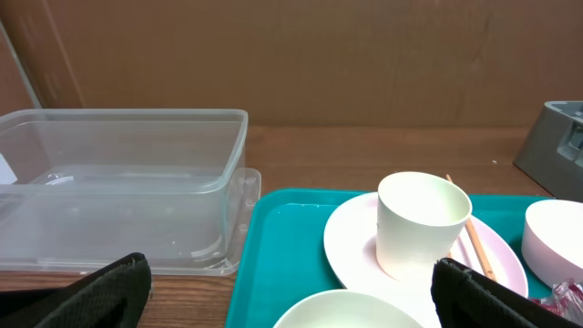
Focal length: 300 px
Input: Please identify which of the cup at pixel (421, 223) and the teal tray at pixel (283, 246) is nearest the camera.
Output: the cup
